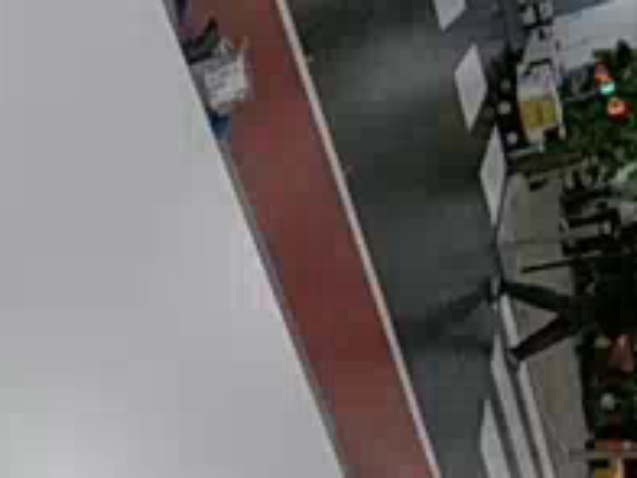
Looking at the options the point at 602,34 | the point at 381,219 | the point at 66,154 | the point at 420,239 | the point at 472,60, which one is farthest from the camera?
the point at 602,34

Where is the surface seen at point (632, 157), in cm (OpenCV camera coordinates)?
(366.3, -94.3, 877.0)

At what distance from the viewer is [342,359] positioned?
304.6cm

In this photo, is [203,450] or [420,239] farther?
[420,239]

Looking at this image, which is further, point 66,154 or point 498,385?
point 498,385

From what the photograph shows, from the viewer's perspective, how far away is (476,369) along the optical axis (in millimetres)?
4912

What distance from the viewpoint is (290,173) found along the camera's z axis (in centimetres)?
291.9

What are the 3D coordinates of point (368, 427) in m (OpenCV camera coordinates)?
(0.219, 0.846, 3.149)

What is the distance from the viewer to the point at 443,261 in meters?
4.786

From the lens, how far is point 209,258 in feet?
1.333

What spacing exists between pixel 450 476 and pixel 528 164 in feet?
18.012

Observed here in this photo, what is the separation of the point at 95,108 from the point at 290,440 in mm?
242

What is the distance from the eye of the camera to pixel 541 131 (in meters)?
8.690

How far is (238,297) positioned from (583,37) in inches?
547.19

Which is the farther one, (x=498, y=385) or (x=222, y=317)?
(x=498, y=385)

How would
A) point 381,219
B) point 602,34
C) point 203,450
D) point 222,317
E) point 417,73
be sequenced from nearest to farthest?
point 203,450
point 222,317
point 381,219
point 417,73
point 602,34

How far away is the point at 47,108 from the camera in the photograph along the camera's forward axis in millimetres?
304

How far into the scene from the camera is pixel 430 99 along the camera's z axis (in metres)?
5.483

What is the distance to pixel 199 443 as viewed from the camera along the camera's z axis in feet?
1.173

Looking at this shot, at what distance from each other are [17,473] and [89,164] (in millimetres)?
144

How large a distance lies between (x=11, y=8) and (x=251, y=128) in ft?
7.893

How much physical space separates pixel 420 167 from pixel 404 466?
2.101 m

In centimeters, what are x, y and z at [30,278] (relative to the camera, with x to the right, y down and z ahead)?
(-11.6, 1.6, 27.3)
